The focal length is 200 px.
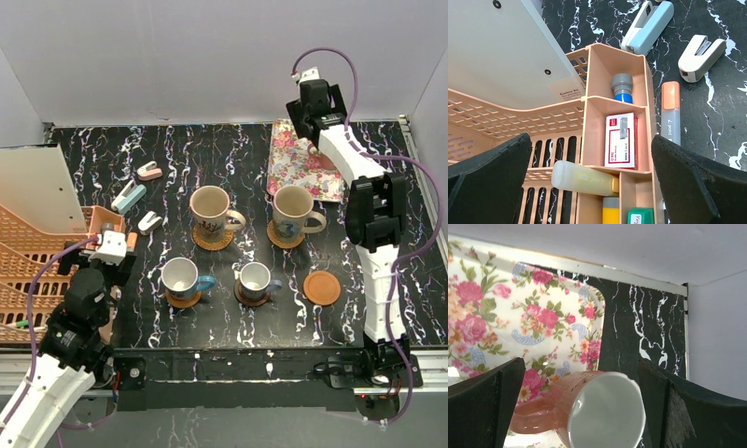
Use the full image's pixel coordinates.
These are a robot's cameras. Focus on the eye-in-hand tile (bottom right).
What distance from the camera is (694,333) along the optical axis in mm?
425

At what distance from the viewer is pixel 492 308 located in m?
0.225

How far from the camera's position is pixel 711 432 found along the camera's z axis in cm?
6.2

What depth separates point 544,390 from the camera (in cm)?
24.7

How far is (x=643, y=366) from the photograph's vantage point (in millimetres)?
134

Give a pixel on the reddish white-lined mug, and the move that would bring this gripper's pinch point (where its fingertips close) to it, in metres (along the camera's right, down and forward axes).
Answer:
[602, 415], offset (0.019, 0.072, 0.082)

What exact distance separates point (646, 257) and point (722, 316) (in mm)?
195

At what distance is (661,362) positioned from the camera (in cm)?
35.5

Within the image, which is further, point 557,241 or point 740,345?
point 740,345

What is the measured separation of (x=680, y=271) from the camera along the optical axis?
1.183 ft

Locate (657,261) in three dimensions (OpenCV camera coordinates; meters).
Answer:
(0.093, -0.117, 0.320)

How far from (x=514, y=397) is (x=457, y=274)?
166 millimetres

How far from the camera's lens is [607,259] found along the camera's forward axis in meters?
0.309

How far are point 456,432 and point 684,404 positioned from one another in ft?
0.281

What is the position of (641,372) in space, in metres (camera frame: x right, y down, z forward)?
(0.030, 0.025, 0.140)

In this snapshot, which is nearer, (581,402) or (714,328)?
(581,402)

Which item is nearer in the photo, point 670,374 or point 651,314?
point 670,374

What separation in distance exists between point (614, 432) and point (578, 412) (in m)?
0.064
